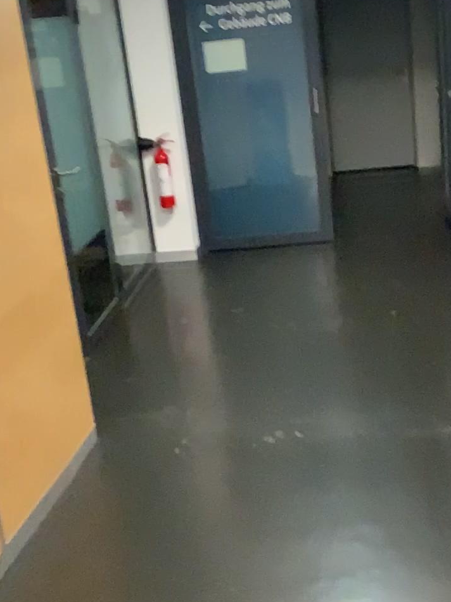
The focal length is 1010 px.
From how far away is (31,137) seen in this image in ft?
13.2

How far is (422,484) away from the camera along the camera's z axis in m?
3.57

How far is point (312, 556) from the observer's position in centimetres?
314

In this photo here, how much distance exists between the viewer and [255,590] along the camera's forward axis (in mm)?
2974

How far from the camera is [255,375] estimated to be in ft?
16.4

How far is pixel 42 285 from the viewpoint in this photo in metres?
3.97

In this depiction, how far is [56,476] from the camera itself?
394 cm

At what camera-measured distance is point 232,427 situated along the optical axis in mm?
4350
